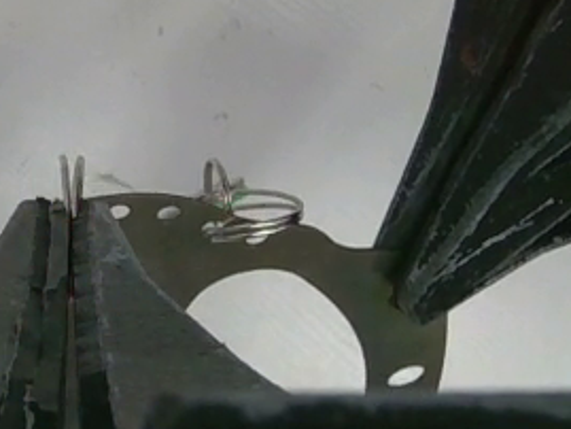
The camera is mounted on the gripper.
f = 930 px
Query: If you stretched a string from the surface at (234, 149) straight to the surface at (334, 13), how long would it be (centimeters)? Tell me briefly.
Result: Close to 7.9 cm.
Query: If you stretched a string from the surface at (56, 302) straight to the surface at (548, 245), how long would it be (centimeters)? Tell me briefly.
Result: Close to 12.2 cm.
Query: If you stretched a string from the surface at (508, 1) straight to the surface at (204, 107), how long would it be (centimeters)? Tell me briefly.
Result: Close to 26.1 cm.
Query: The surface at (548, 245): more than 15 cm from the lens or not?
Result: yes
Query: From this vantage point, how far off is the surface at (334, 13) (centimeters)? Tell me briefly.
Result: Estimated at 42.9 cm.
